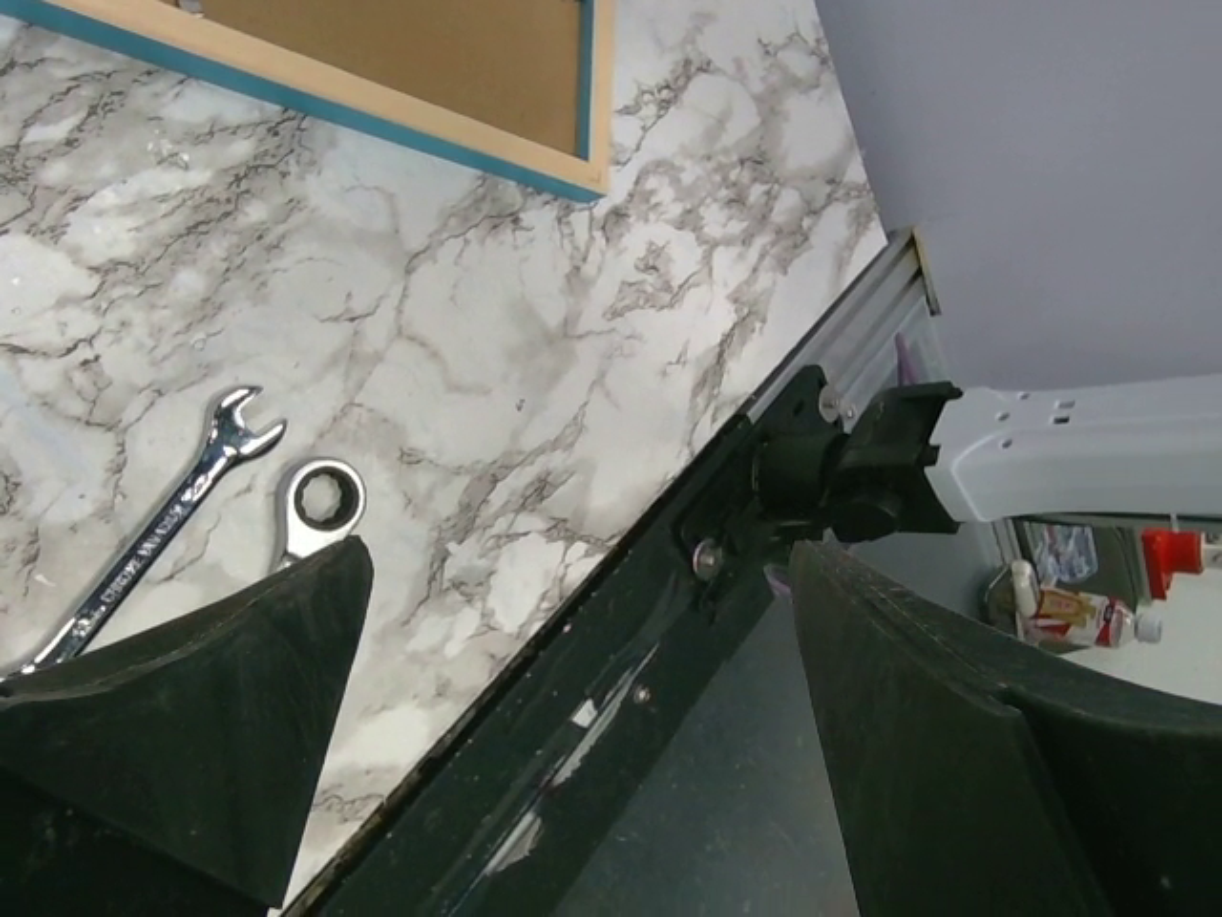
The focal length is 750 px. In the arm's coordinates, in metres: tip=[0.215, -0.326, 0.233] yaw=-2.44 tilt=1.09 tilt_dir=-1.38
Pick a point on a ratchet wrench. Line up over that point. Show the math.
Ratchet wrench: at (231, 444)
Going straight down, the gripper lands at: (242, 516)
Gap right in the image ~ -0.005 m
Gap up in the image ~ 0.029 m
Image right, in the arm's axes = (cos(yaw), sin(yaw)) = (cos(-2.44), sin(-2.44)) = (-0.764, -0.645)
Image up, in the arm's axes = (-sin(yaw), cos(yaw)) = (0.645, -0.764)
Move = gap right * image right + gap up * image up = -0.005 * (-0.764, -0.645) + 0.029 * (0.645, -0.764) = (0.023, -0.019) m
Target = tip + move = (0.215, -0.326) + (0.023, -0.019) = (0.238, -0.345) m
Length of the move = sqrt(0.023**2 + (-0.019)**2) = 0.030 m
Lined up before the move (within 0.02 m)? 0.030 >= 0.02, so no
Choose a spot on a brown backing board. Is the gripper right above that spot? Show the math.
Brown backing board: at (499, 62)
Going straight down, the gripper lands at: (242, 516)
Gap right in the image ~ 0.114 m
Gap up in the image ~ 0.223 m
Image right, in the arm's axes = (cos(yaw), sin(yaw)) = (cos(-2.44), sin(-2.44)) = (-0.764, -0.645)
Image up, in the arm's axes = (-sin(yaw), cos(yaw)) = (0.645, -0.764)
Move = gap right * image right + gap up * image up = 0.114 * (-0.764, -0.645) + 0.223 * (0.645, -0.764) = (0.057, -0.244) m
Target = tip + move = (0.215, -0.326) + (0.057, -0.244) = (0.272, -0.570) m
Length of the move = sqrt(0.057**2 + (-0.244)**2) = 0.251 m
Lined up (within 0.02 m)? 0.251 >= 0.02, so no
